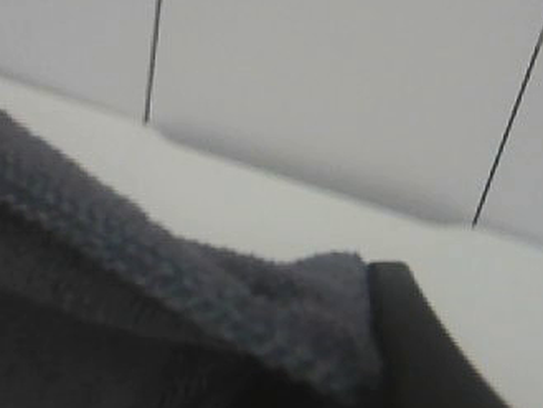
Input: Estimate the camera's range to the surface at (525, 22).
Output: Around 26.0 inches.
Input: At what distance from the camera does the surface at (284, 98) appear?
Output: Around 31.0 inches.
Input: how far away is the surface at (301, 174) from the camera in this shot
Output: Around 32.8 inches.
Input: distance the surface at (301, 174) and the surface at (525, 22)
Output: Around 10.9 inches.
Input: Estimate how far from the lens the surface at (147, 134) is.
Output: Around 33.4 inches.
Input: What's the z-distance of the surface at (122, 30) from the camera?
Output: Around 31.4 inches.
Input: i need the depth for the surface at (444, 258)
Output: Around 30.4 inches.
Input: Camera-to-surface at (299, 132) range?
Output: Around 31.7 inches.
